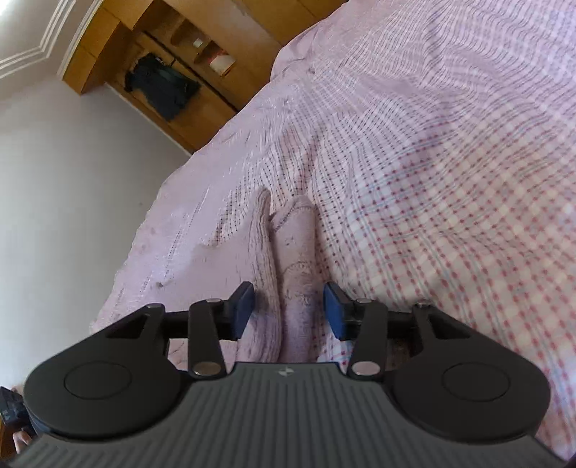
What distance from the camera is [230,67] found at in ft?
8.19

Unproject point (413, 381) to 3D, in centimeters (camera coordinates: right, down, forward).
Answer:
(3.0, 3.6, 5.2)

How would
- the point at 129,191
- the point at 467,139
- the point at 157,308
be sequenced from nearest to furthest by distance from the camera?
1. the point at 157,308
2. the point at 467,139
3. the point at 129,191

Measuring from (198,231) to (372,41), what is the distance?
426mm

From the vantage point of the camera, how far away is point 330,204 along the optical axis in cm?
20.6

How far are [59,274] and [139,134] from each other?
7.361 ft

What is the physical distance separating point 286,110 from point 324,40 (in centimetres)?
48.9

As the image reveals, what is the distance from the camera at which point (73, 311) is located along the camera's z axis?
150.7 centimetres

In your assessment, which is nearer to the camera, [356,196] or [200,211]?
[356,196]

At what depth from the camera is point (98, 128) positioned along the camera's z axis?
2.52 metres

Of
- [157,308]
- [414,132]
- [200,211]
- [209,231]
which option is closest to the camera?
[157,308]

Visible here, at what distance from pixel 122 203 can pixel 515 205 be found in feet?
9.63

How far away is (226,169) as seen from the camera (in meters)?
0.58

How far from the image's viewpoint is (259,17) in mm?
2032

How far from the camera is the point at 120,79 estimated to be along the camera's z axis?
2.92 meters

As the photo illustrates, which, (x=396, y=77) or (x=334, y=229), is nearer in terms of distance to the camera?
(x=334, y=229)

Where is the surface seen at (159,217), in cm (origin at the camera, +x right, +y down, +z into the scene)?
(-49.1, -5.0, 95.2)

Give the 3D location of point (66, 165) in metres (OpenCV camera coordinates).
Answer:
(-2.237, -0.662, 1.973)

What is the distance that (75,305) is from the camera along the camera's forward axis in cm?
154.4

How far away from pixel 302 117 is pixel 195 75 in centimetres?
333.7

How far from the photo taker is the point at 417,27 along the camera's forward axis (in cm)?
24.1

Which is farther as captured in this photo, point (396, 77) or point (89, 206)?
point (89, 206)

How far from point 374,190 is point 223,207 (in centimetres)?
28.8
